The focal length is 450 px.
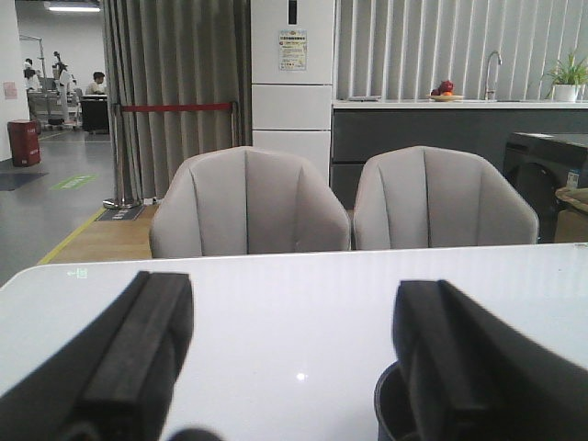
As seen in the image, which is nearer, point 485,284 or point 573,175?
point 485,284

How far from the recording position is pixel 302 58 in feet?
9.832

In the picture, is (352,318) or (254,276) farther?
(254,276)

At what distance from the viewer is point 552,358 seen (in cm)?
7.8

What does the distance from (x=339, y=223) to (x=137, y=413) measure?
40.76 inches

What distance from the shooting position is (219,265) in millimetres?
856

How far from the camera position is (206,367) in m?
0.556

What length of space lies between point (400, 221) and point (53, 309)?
33.00 inches

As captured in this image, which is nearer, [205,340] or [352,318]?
[205,340]

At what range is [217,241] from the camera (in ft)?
3.745

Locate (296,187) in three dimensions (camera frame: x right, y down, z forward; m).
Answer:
(0.005, -0.036, 1.164)

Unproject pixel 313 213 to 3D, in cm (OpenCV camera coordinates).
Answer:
(4.8, 3.0, 113.1)

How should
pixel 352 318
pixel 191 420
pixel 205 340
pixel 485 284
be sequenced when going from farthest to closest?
pixel 485 284 > pixel 352 318 > pixel 205 340 > pixel 191 420

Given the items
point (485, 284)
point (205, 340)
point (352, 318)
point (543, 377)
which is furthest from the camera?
point (485, 284)

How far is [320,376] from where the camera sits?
0.539 m

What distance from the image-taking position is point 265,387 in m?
0.520

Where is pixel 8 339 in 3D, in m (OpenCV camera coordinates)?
(-0.381, 0.184, 0.610)

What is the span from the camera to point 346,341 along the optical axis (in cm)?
61.4

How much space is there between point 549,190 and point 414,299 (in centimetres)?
214.9

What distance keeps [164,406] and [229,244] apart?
1076 mm

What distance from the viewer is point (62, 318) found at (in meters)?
0.661

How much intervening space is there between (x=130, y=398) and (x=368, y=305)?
2.180 ft

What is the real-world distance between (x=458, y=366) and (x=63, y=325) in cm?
67.6
